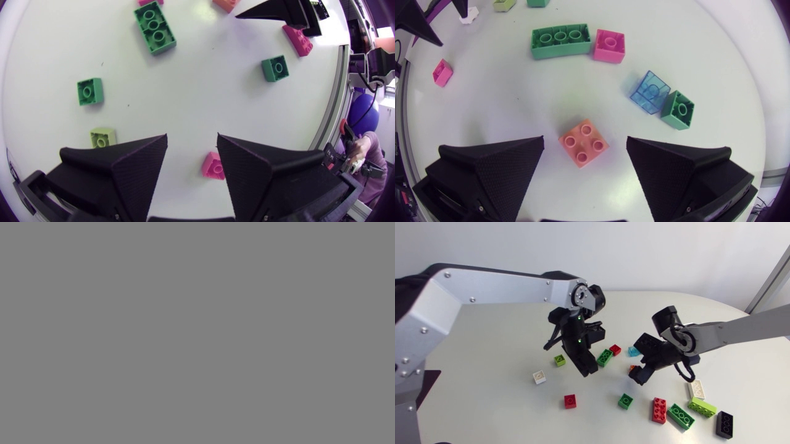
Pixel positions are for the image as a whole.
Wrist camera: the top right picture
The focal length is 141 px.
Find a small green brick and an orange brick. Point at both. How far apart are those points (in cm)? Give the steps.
Small green brick: pixel (678, 110), depth: about 12.4 cm
Orange brick: pixel (584, 143), depth: about 10.9 cm
Offset across the image: about 10.1 cm
Depth offset = 12.4 - 10.9 = 1.5 cm
Straight-line distance = sqrt(offset across the image^2 + depth offset^2) = sqrt(10.1^2 + 1.5^2) = 10.2 cm
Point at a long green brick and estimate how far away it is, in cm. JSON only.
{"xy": [560, 42], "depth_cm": 13.7}
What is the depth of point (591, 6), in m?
0.18
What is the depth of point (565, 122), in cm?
13.3
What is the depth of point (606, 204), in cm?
11.3
